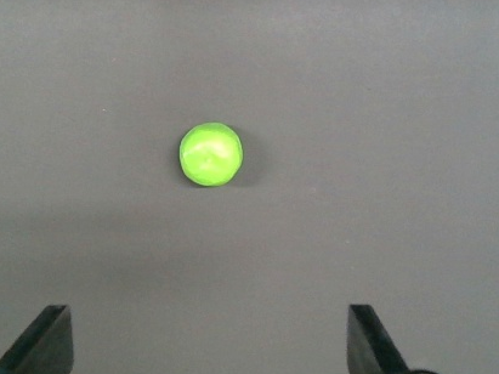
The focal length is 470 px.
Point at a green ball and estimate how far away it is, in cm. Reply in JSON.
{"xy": [210, 148], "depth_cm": 54.3}
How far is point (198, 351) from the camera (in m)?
0.67
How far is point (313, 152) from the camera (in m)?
0.61
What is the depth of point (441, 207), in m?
0.63
